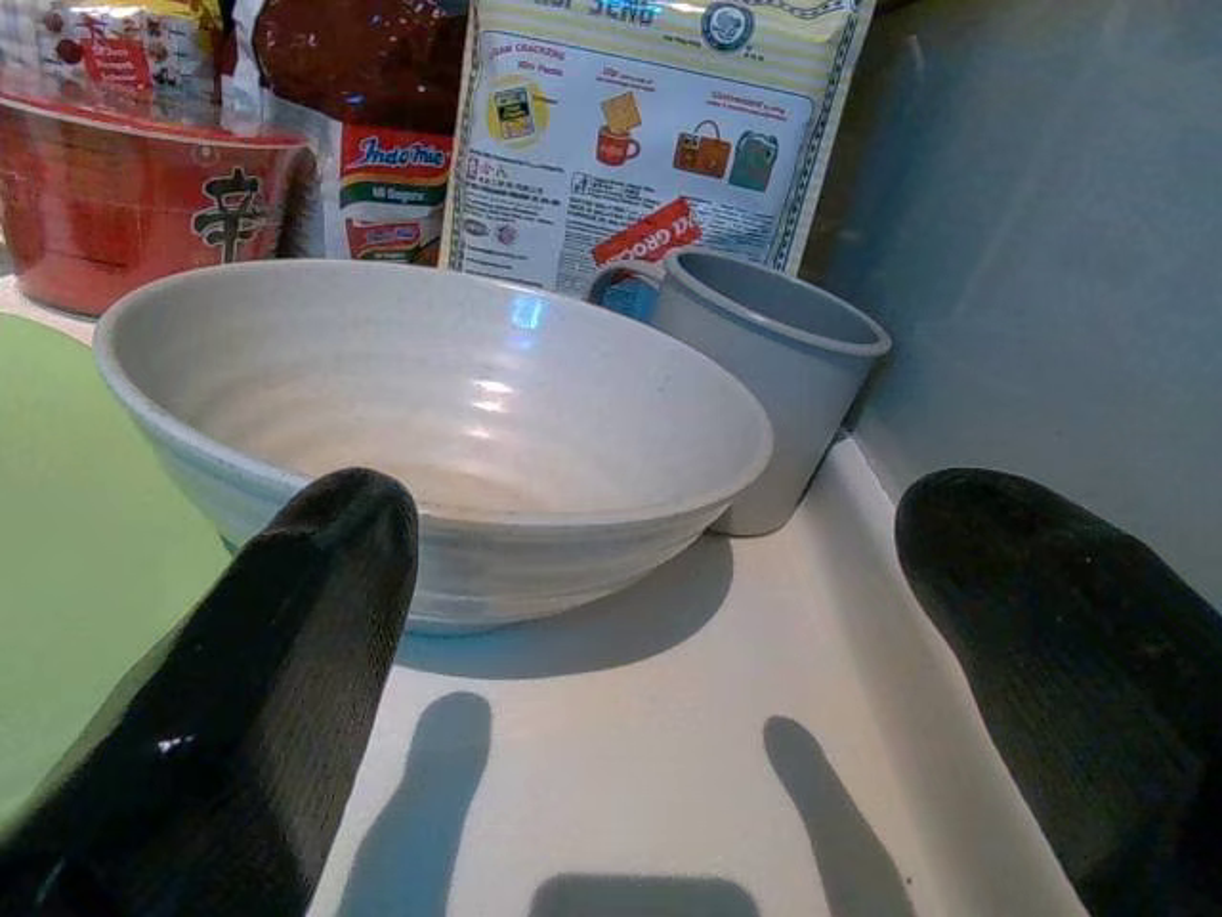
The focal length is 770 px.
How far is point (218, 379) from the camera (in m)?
0.205
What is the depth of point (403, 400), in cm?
25.5
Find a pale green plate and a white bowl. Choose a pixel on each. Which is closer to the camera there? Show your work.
Pale green plate: pixel (107, 554), depth ≈ 18.8 cm
White bowl: pixel (566, 444), depth ≈ 26.4 cm
Comparison: 18.8 < 26.4
Answer: pale green plate
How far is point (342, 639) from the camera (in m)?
0.075
